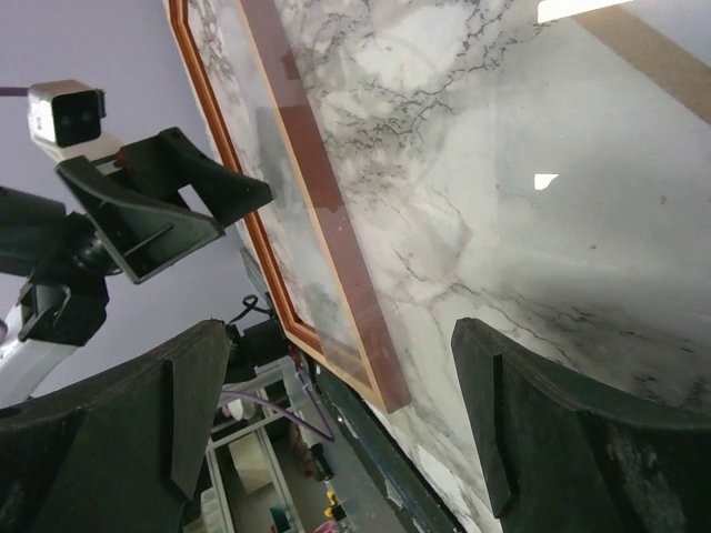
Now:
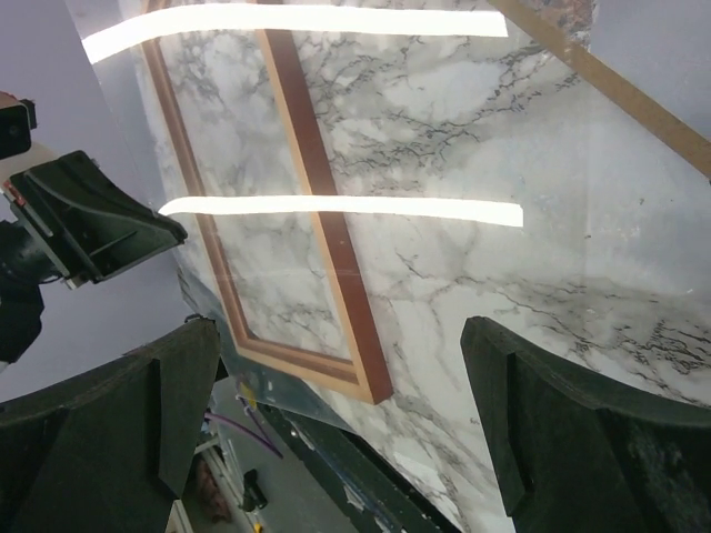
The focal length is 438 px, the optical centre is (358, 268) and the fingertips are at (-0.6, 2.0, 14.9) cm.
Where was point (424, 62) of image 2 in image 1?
[387, 13]
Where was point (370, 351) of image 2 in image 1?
[382, 354]
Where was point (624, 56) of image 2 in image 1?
out of view
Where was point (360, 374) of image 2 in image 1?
[371, 379]
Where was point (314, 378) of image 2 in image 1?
[341, 375]
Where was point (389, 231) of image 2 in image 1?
[383, 224]
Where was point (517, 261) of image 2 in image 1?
[508, 269]
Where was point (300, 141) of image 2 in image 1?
[288, 122]
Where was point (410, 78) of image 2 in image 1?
[377, 36]
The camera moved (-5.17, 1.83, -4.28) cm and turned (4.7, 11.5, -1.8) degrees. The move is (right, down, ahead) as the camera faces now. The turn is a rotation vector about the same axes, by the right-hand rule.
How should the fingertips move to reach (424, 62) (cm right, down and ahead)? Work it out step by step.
In image 1: (387, 13)
Lens distortion: small
Corrected for the turn = (387, 13) rotated by (-4.7, -11.5, 1.8) degrees = (306, 58)
Shift in x = 306 − 424 = -118 px
Pixels from centre = 306 − 358 = -52 px
Depth = (focal length × move right − pixels from centre × move ahead) / shift = (438 × (-5.17) − (-52) × (-4.28)) / (-118) = (-2264.46 − 222.56) / (-118) = -2487.02 / (-118) = 21.1 cm
Right of the camera = (x − centre x) × depth / focal length = (424 − 358) × 21.1 / 438 = 3.2 cm
Down from the camera = (y − centre y) × depth / focal length = (62 − 268) × 21.1 / 438 = -9.9 cm
From the fingertips = (right, down, depth) − fingertips = (3.2, -9.9, 21.1) − (-0.6, 2.0, 14.9) = (3.8, -11.9, 6.2) cm
Between the fingers? no
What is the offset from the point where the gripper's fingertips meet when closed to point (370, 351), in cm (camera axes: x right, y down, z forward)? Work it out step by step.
In image 1: (382, 354)
Lens distortion: small
Corrected for the turn = (382, 354) rotated by (-4.7, -11.5, 1.8) degrees = (290, 393)
Shift in x = 290 − 370 = -80 px
Pixels from centre = 290 − 358 = -68 px
Depth = (focal length × move right − pixels from centre × move ahead) / shift = (438 × (-5.17) − (-68) × (-4.28)) / (-80) = (-2264.46 − 291.04) / (-80) = -2555.5 / (-80) = 31.9 cm
Right of the camera = (x − centre x) × depth / focal length = (370 − 358) × 31.9 / 438 = 0.9 cm
Down from the camera = (y − centre y) × depth / focal length = (351 − 268) × 31.9 / 438 = 6.0 cm
From the fingertips = (right, down, depth) − fingertips = (0.9, 6.0, 31.9) − (-0.6, 2.0, 14.9) = (1.5, 4.0, 17.0) cm
Between the fingers? no
